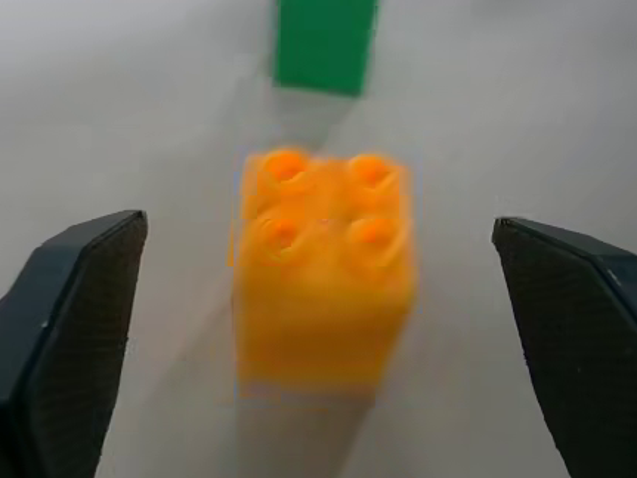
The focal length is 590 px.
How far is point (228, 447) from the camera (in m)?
0.12
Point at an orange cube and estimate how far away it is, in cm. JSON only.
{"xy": [325, 262], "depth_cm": 10.5}
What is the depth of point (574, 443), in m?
0.07
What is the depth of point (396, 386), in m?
0.12
